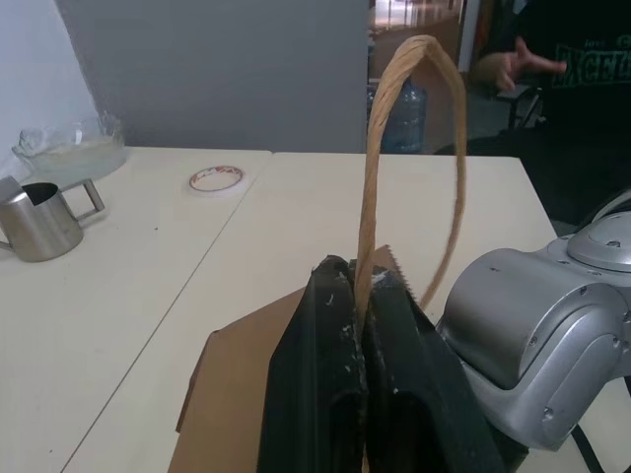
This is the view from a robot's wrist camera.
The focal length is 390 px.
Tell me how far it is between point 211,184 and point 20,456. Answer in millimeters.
Best guess: 411mm.
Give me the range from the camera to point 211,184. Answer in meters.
About 0.611m.
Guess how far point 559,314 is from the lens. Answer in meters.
That's 0.156m.
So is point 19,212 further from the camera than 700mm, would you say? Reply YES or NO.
NO.
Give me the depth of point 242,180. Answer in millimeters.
I'd estimate 601mm.
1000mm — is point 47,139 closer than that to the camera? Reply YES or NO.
YES.
